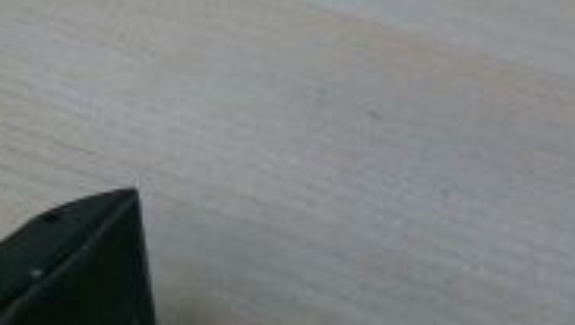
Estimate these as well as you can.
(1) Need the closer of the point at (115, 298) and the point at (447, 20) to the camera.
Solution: I'd say the point at (115, 298).
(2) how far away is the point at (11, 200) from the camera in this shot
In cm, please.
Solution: Somewhere near 11.8 cm.
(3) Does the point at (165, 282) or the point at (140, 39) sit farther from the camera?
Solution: The point at (140, 39).
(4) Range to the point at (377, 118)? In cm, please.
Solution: 11.4 cm.
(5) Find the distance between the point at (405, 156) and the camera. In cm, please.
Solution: Somewhere near 11.0 cm.
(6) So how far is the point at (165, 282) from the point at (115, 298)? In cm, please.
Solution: I'd say 2.6 cm.
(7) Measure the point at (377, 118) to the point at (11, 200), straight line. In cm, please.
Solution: The distance is about 5.9 cm.
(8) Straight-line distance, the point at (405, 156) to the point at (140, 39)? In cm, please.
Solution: approx 5.3 cm
